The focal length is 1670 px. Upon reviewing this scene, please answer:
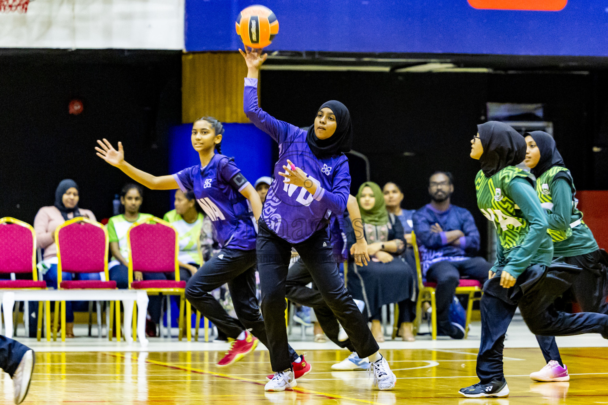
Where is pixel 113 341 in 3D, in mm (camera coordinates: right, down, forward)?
(-1983, 1447, 17375)

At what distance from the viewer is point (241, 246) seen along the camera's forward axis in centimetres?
1152

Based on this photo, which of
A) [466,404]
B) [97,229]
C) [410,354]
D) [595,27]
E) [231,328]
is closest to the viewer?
[466,404]

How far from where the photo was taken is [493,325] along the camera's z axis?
9.30 meters

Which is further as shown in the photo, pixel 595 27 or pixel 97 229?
pixel 595 27

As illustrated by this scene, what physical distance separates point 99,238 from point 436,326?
3.73m

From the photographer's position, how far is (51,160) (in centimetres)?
2272

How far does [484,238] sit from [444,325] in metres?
6.40

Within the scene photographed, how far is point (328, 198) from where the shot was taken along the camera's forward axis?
9.09 m

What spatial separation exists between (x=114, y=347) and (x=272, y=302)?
254 inches

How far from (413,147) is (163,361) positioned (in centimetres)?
1115

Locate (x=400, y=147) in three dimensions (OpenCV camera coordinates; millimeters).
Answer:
(1380, -785, 23906)

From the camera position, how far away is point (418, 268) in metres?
17.8

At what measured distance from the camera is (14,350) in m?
8.05

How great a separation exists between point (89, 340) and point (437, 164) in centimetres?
796

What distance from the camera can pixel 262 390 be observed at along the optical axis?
32.8 feet

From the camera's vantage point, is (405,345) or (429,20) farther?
(429,20)

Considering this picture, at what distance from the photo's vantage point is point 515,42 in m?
20.7

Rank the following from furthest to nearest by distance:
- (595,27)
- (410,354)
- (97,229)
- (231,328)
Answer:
(595,27)
(97,229)
(410,354)
(231,328)

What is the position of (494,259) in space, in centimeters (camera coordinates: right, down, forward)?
(270, 81, 2367)

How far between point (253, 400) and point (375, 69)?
14919mm

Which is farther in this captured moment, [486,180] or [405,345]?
[405,345]

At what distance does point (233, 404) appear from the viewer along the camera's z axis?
8820mm
